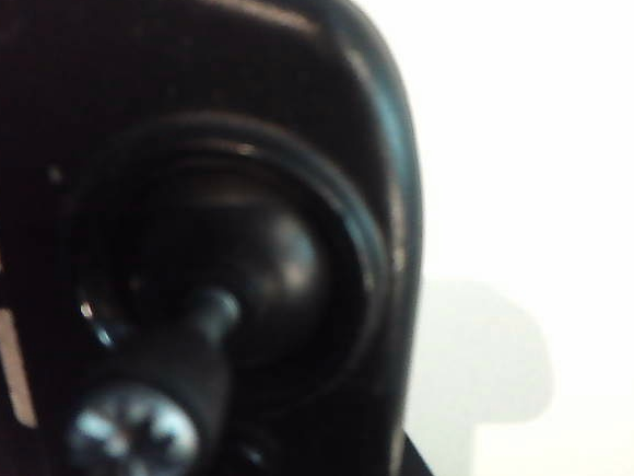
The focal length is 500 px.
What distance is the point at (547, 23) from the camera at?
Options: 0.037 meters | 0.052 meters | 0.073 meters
0.073 meters
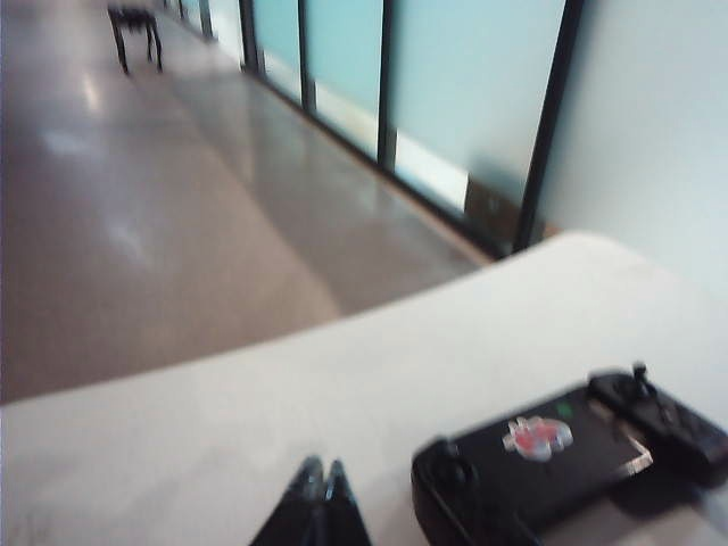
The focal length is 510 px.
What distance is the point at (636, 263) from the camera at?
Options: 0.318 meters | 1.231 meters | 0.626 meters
0.626 meters
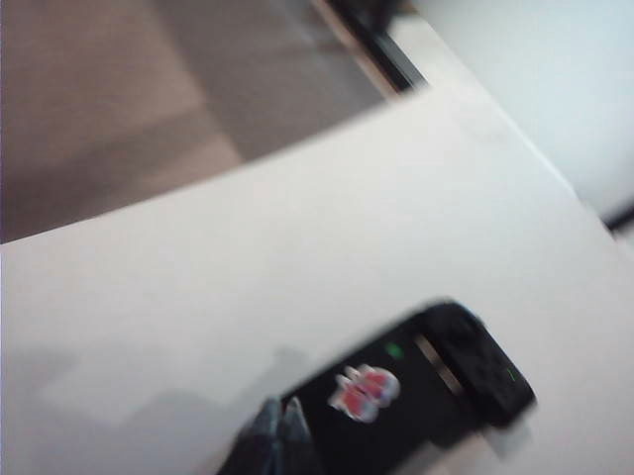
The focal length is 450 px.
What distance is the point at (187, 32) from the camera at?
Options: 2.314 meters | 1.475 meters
1.475 meters
